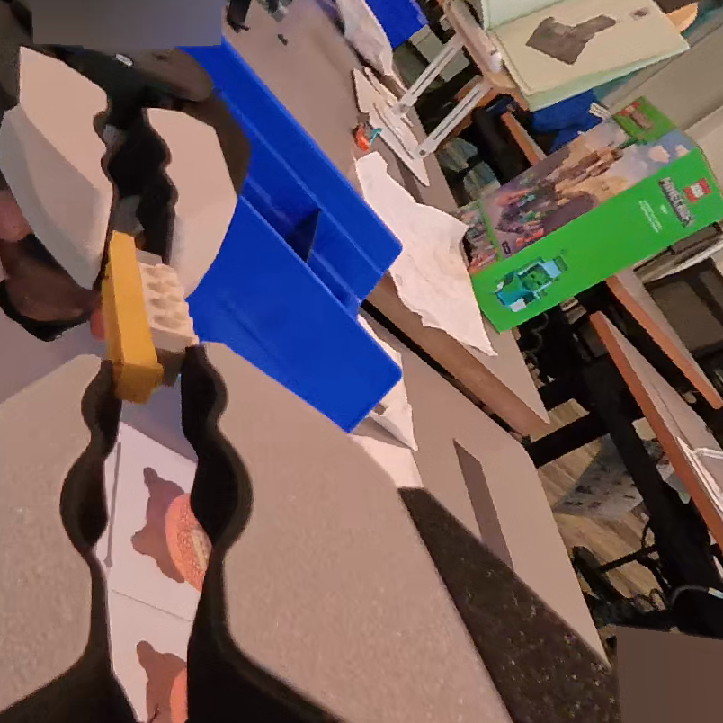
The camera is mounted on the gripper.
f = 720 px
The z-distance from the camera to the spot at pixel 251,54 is 837 mm.
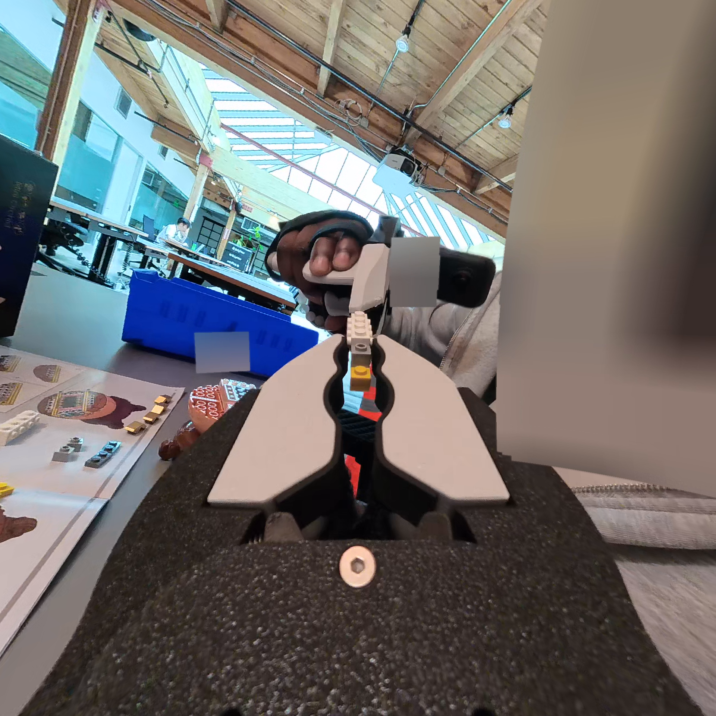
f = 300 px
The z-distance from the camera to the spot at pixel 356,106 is 3731 mm.
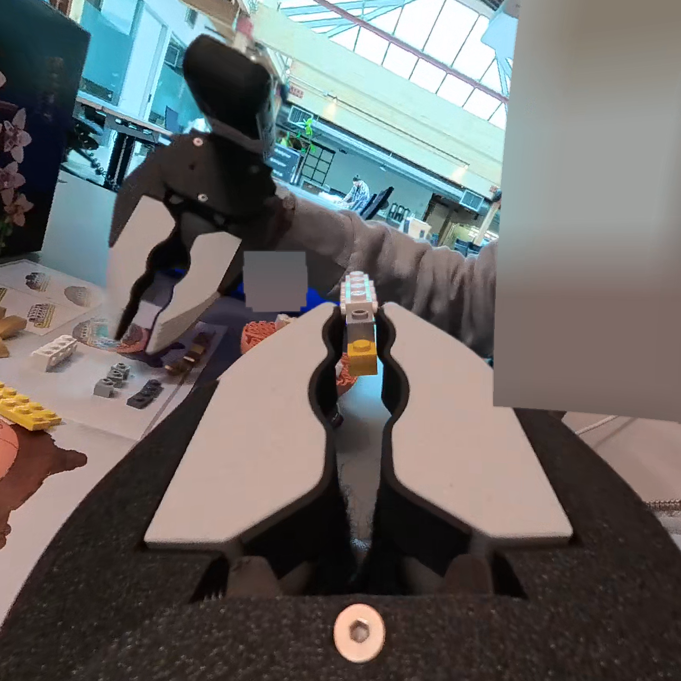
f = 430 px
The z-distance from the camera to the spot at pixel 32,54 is 305 mm.
